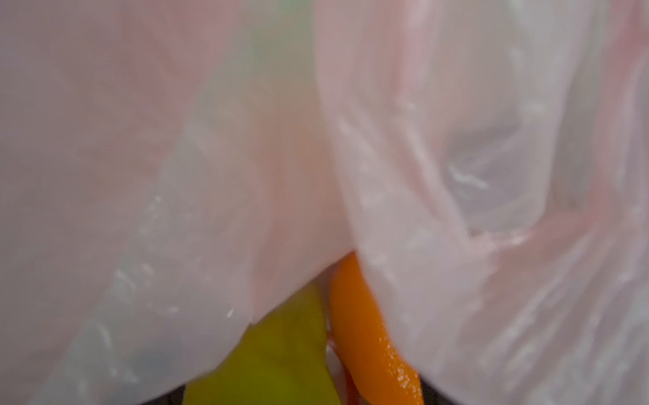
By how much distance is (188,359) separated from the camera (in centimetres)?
12.1

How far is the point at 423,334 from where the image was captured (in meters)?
0.168

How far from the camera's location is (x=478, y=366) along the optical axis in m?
0.170

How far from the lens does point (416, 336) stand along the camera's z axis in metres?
0.167

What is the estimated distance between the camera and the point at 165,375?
8.2 cm

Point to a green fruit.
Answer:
(270, 390)

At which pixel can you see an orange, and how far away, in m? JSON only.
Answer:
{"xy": [375, 349], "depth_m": 0.139}

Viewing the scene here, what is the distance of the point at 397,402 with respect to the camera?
138 millimetres

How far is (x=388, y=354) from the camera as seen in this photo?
139 mm
